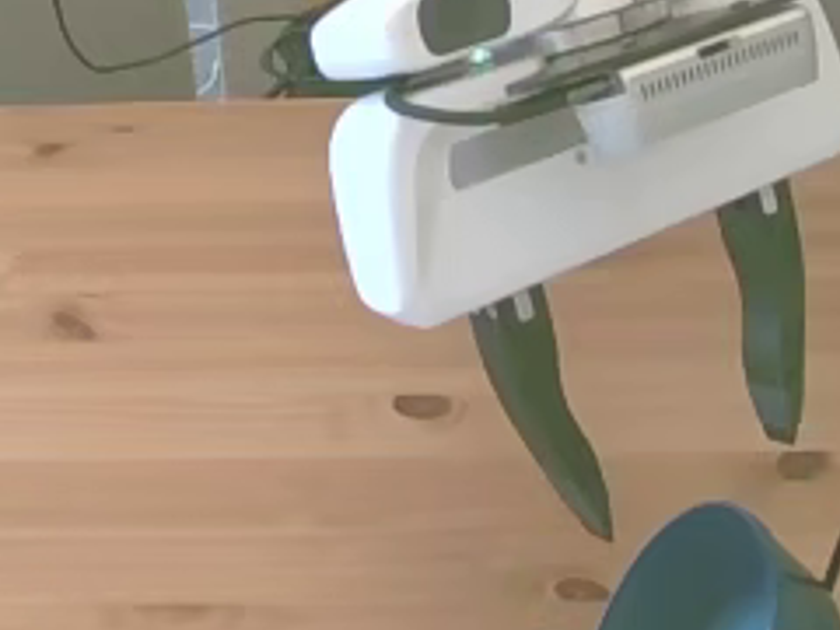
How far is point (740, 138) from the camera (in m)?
0.485
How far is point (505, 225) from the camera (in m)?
0.448
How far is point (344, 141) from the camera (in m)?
0.444
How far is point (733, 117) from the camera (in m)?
0.484
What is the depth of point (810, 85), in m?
0.497
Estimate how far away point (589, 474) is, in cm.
47.3
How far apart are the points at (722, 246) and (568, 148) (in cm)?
9.0
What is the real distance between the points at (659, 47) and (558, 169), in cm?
5.3
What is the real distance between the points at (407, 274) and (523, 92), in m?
0.071
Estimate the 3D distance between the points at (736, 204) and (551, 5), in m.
0.118
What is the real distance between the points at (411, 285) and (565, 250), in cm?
5.8
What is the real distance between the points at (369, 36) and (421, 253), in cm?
7.0
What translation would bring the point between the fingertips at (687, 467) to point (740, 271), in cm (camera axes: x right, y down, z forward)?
1.9, -7.1, 0.1
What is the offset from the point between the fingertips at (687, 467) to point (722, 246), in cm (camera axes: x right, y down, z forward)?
1.4, -8.0, 0.6
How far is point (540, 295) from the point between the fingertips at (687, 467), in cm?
9.7
